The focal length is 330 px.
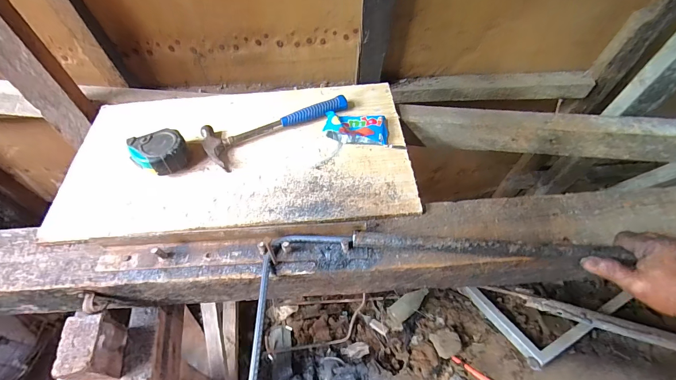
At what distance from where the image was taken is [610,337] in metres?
1.09

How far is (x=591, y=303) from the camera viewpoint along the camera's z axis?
123.7cm

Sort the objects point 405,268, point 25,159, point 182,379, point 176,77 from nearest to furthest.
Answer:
point 405,268 → point 182,379 → point 176,77 → point 25,159

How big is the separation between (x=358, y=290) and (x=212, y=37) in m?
0.65

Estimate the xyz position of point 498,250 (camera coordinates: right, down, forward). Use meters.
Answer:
(0.214, 0.081, 0.437)

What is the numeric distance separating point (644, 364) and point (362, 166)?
1.23 m

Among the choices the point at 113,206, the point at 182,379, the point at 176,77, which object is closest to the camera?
the point at 113,206

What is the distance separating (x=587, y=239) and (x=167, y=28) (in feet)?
2.92

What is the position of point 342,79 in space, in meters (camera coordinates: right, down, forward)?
(0.013, -0.289, 0.858)

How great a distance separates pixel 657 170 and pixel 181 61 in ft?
5.00

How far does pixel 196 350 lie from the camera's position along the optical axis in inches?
43.02

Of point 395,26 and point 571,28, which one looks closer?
point 395,26

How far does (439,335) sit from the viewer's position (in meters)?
1.11

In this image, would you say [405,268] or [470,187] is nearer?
[405,268]

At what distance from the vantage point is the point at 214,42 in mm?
763

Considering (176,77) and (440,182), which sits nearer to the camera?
(176,77)

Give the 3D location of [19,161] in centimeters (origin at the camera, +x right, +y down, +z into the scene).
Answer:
(-102.6, -9.1, 105.4)

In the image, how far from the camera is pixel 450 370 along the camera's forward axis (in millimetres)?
1098

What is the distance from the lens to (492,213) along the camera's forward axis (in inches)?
20.03

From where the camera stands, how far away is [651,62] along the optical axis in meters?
0.81

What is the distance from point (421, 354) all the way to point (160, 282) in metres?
0.97

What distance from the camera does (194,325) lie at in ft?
3.64

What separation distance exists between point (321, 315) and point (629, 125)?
1076 millimetres
